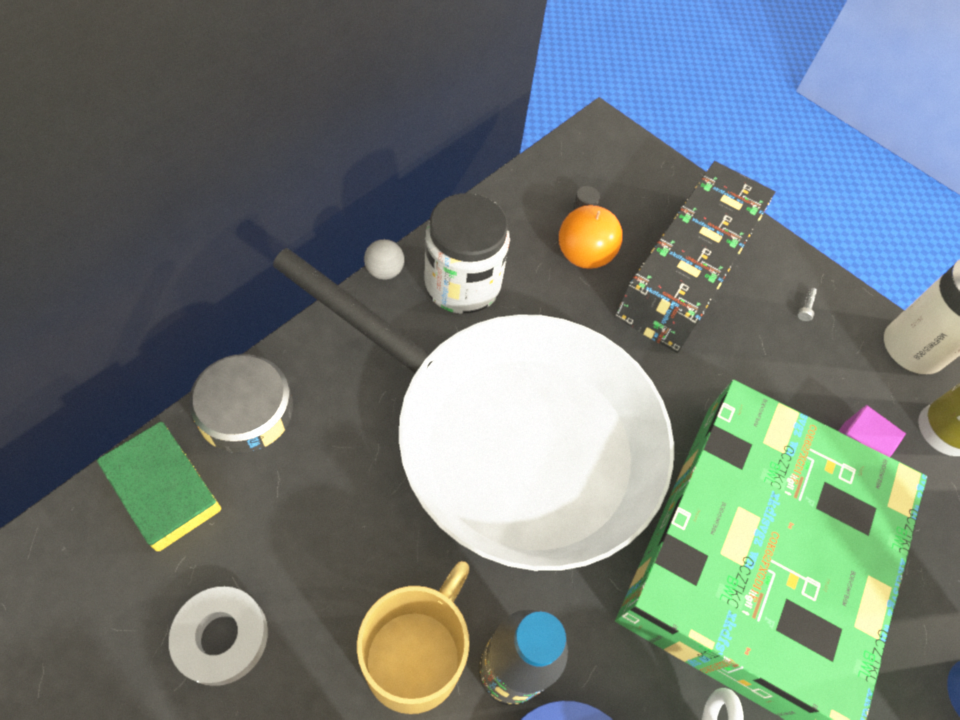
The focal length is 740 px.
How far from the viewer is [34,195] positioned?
0.559m

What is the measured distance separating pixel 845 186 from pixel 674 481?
1.528m

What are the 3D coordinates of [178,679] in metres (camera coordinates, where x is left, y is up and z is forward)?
(0.231, -0.244, 0.565)

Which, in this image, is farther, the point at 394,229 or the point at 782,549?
the point at 394,229

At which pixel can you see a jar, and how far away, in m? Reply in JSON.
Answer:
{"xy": [465, 252], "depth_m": 0.663}

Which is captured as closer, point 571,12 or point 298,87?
point 298,87

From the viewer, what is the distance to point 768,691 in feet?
1.818

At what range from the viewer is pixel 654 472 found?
648 millimetres

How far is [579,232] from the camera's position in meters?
0.745

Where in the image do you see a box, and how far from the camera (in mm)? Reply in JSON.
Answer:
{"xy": [778, 559], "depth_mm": 586}

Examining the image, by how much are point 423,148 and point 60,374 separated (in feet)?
1.574

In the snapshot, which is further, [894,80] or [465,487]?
[894,80]

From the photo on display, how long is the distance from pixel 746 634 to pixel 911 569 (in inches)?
8.28

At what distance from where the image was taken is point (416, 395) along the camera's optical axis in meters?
0.658

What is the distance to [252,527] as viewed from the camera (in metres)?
0.626

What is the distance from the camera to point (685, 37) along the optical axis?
2.126m

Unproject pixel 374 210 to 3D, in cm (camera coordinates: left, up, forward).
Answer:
(13.2, 18.8, 92.8)

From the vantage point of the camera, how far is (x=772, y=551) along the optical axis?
0.588 m

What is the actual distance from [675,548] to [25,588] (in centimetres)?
51.7
